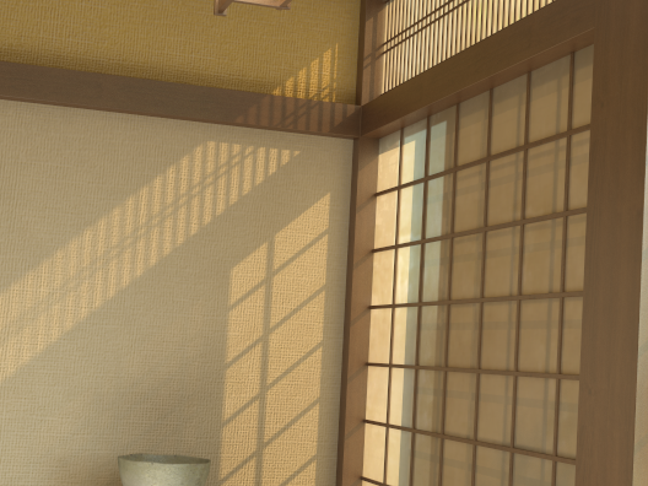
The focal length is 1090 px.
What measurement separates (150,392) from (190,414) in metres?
0.20

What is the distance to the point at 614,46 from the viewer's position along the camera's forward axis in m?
3.10

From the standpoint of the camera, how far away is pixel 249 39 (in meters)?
4.81

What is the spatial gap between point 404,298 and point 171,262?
100 cm

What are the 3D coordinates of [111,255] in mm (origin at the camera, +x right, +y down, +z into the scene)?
(-892, 53, 4518)

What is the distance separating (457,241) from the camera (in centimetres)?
409

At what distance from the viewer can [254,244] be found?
4.74 meters

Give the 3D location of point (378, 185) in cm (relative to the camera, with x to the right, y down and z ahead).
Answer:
(24, -25, 486)

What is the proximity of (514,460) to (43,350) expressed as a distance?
6.48ft

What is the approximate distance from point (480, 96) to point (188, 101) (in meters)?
1.28

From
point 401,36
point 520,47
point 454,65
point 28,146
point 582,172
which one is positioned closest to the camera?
point 582,172

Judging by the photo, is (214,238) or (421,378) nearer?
(421,378)

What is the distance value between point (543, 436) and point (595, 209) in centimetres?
77

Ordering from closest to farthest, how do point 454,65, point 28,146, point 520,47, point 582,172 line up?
point 582,172, point 520,47, point 454,65, point 28,146

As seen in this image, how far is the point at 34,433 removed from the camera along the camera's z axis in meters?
4.35

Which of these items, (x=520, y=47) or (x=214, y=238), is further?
(x=214, y=238)

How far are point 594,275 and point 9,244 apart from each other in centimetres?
241

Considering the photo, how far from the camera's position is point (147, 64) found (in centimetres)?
464

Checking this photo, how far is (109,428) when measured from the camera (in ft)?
14.6

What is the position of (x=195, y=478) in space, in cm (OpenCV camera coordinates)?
(-48, 88, 401)

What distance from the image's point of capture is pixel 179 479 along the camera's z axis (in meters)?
3.96

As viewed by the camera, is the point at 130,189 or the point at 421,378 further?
the point at 130,189

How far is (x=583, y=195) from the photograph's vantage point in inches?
131
